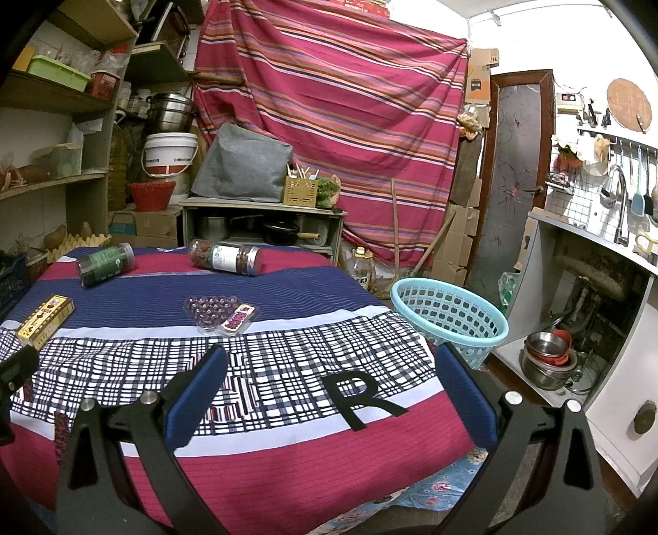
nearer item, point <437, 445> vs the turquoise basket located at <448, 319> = Point <437, 445>.
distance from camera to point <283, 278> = 46.9 cm.
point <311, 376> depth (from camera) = 25.1 cm.
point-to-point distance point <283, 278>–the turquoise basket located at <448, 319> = 38.7 cm.
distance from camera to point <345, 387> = 24.3 cm.
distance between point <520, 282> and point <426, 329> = 79.8 cm.
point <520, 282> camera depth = 81.9 cm.
